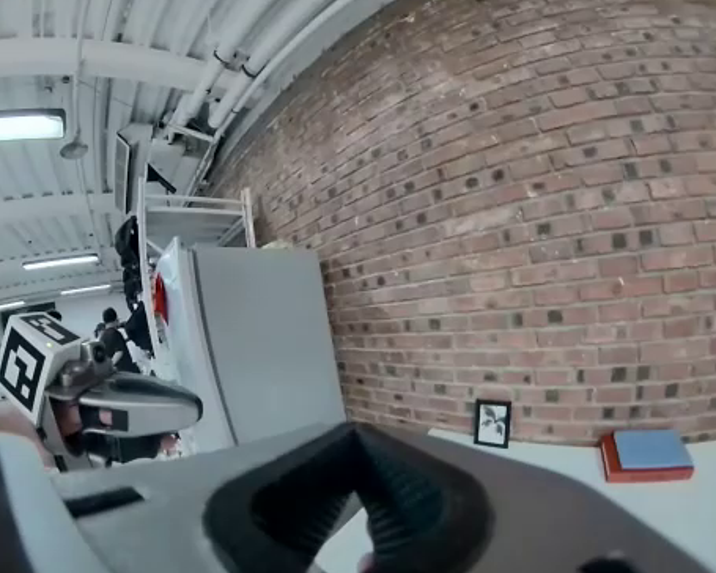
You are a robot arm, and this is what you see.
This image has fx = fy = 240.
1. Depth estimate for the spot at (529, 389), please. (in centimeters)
~56.5cm.
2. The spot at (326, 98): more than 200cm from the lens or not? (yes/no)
No.
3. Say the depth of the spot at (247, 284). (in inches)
~28.1in.
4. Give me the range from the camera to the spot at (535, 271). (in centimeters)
~55.3cm.
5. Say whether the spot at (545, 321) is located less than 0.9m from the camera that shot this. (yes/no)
Yes.
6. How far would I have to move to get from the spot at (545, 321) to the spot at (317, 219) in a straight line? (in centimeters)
~94.2cm.
